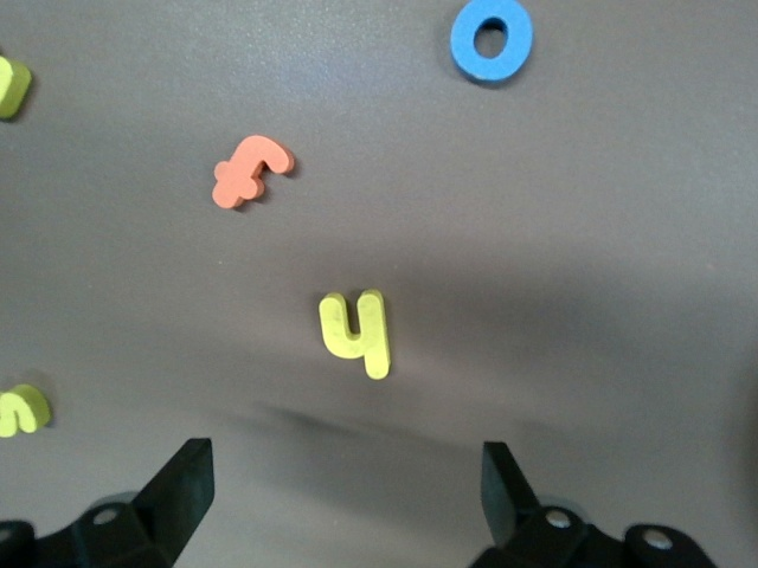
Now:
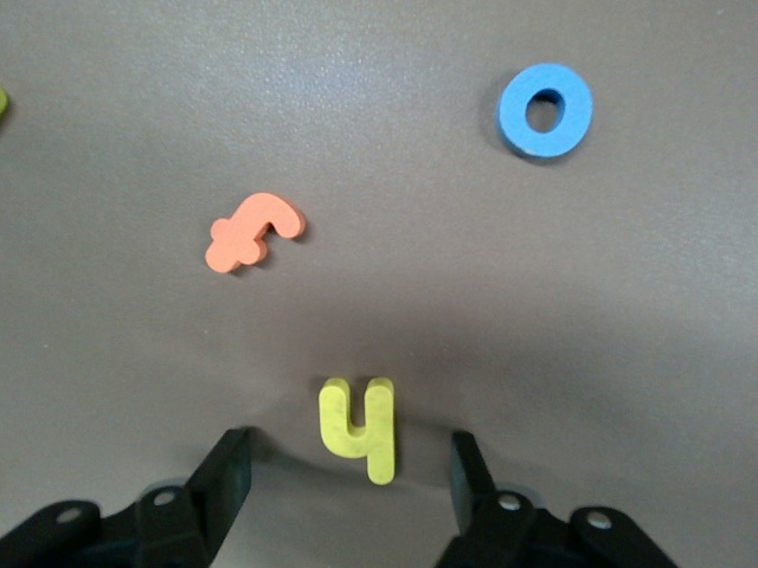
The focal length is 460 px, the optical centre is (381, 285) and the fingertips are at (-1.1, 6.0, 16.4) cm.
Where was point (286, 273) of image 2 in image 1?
[282, 206]
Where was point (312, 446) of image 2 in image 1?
[318, 352]
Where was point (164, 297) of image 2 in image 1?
[181, 236]
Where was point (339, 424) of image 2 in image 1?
[338, 330]
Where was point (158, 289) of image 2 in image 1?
[176, 229]
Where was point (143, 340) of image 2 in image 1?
[168, 274]
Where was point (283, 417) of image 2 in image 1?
[292, 330]
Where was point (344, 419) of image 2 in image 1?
[342, 326]
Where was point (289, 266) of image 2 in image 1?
[284, 199]
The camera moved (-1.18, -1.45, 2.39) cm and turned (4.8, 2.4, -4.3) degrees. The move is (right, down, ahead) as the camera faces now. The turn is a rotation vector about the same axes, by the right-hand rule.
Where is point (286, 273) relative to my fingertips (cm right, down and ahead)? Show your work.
Match in image 1: (282, 206)
Lens distortion: small
Without the rotation = (282, 206) rotated by (-4.8, -2.4, 4.3) degrees = (268, 237)
Shift in y = 237 − 273 = -36 px
Pixels from centre = 237 − 285 = -48 px
Depth = (focal length × move down − pixels from centre × move ahead) / shift = (460 × (-1.45) − (-48) × 2.39) / (-36) = (-667 − (-114.72)) / (-36) = -552.28 / (-36) = 15.3 cm
Right of the camera = (x − centre x) × depth / focal length = (286 − 381) × 15.3 / 460 = -3.2 cm
Down from the camera = (y − centre y) × depth / focal length = (273 − 285) × 15.3 / 460 = -0.4 cm
Offset = (right, down, depth) − fingertips = (-3.2, -0.4, 15.3) − (-1.1, 6.0, 16.4) = (-2.1, -6.4, -1.1) cm
Is that point where the fingertips would close? no
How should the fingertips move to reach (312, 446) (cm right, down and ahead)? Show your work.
Match in image 1: (318, 352)
Lens distortion: small
Without the rotation = (318, 352) rotated by (-4.8, -2.4, 4.3) degrees = (291, 387)
Shift in y = 387 − 446 = -59 px
Pixels from centre = 387 − 285 = 102 px
Depth = (focal length × move down − pixels from centre × move ahead) / shift = (460 × (-1.45) − 102 × 2.39) / (-59) = (-667 − 243.78) / (-59) = -910.78 / (-59) = 15.4 cm
Right of the camera = (x − centre x) × depth / focal length = (312 − 381) × 15.4 / 460 = -2.3 cm
Down from the camera = (y − centre y) × depth / focal length = (446 − 285) × 15.4 / 460 = 5.4 cm
Offset = (right, down, depth) − fingertips = (-2.3, 5.4, 15.4) − (-1.1, 6.0, 16.4) = (-1.2, -0.6, -1.0) cm
Is that point where the fingertips would close? yes
